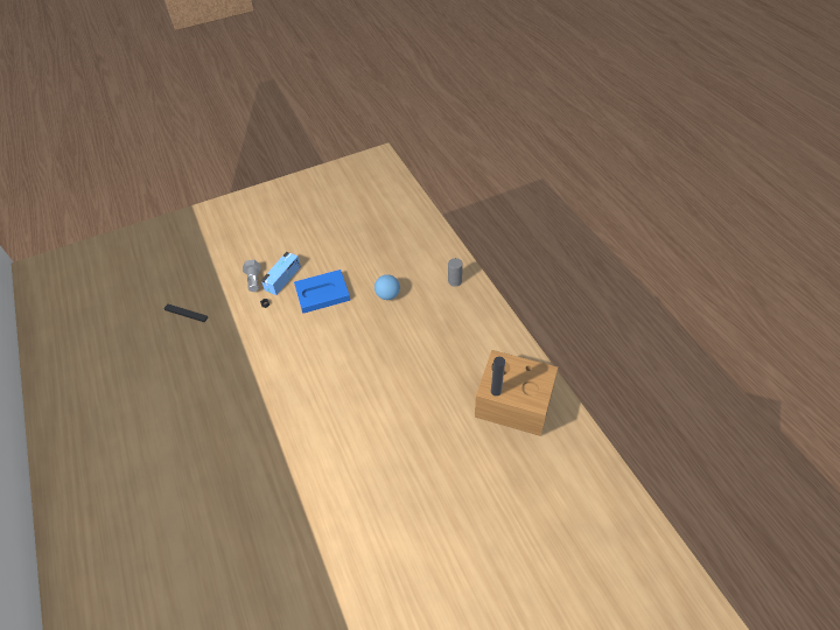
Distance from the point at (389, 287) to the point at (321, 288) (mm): 116
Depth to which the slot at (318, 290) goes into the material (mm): 6
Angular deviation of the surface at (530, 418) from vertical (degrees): 0
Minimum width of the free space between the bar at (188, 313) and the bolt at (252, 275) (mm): 74
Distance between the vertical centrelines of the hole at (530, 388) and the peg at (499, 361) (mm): 45
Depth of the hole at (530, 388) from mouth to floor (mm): 4
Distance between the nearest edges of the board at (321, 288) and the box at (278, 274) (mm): 17
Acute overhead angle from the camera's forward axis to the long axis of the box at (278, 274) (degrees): 30
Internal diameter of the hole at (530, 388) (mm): 22
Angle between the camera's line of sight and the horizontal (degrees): 52
